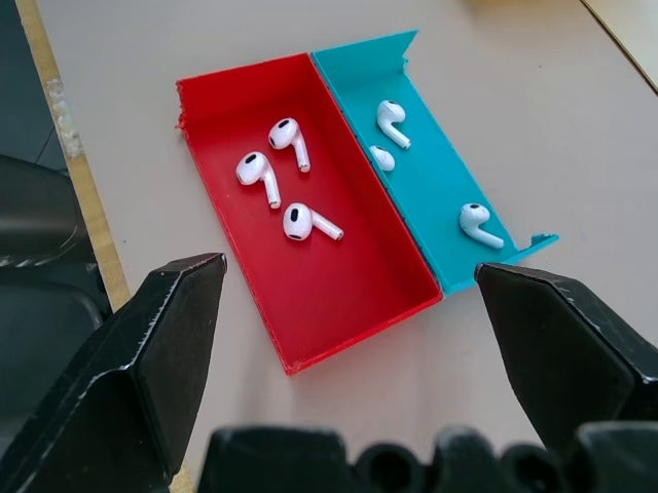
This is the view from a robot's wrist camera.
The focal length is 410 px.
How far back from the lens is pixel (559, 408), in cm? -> 7.2 cm
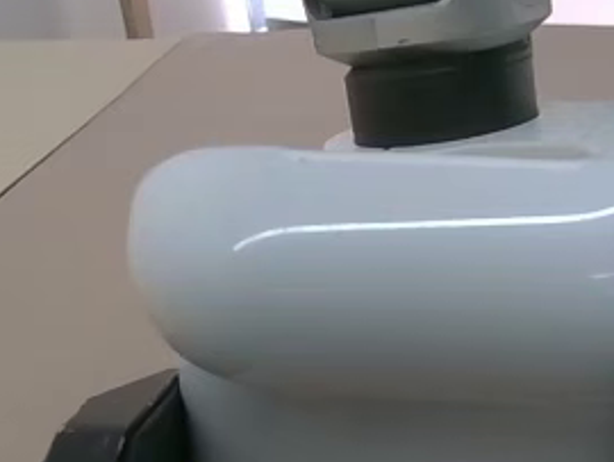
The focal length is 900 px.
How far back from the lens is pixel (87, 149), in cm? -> 58.8 cm
